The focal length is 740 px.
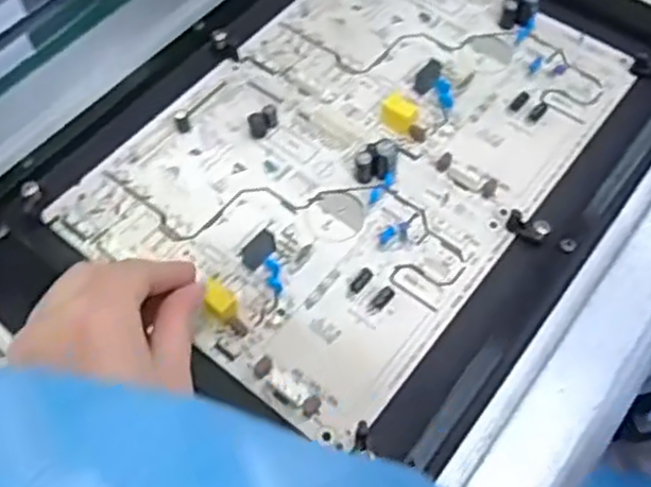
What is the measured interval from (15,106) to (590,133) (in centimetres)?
32.3

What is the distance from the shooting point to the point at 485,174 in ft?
1.28

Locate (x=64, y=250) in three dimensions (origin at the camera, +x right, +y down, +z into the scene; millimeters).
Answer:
(-132, 3, 380)

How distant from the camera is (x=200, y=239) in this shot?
0.38m

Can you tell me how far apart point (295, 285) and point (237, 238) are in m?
0.04

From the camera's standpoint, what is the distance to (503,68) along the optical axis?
0.43 m

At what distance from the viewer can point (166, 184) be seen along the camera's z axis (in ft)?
1.31

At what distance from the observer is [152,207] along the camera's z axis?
0.39 meters

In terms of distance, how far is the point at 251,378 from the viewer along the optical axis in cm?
34.1

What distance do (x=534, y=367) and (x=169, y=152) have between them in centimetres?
22.0

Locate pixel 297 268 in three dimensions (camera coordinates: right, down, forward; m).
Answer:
(-0.013, 0.012, 0.368)

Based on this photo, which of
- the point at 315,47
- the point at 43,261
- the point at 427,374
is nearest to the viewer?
the point at 427,374

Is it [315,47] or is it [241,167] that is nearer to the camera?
[241,167]

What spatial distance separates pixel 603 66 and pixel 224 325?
264 millimetres

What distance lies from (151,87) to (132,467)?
0.30 meters

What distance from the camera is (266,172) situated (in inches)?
15.70

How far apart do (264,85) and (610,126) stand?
0.20 meters

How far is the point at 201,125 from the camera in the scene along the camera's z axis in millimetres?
417

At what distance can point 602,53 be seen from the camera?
0.43 metres

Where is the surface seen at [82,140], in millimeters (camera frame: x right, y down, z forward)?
(-136, -58, 414)

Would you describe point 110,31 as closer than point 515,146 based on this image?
No

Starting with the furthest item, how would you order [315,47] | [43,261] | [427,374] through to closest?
[315,47] > [43,261] > [427,374]

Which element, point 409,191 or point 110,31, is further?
point 110,31
